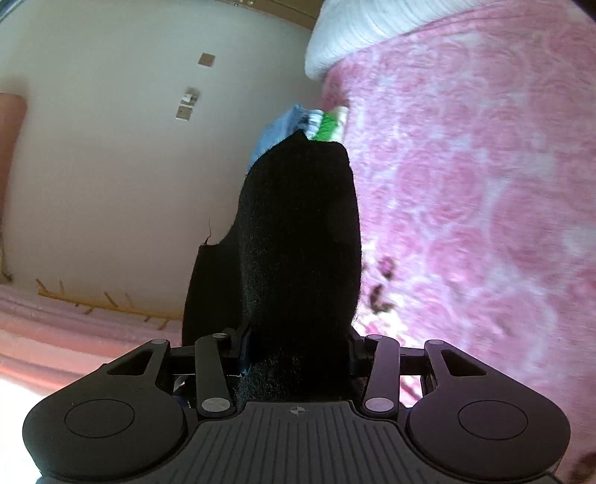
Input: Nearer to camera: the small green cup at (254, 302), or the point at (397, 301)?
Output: Not in the image
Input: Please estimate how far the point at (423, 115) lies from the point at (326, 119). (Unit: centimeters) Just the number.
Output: 26.0
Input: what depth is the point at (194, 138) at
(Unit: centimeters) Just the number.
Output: 146.0
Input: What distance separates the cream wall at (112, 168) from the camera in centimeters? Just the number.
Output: 131.6
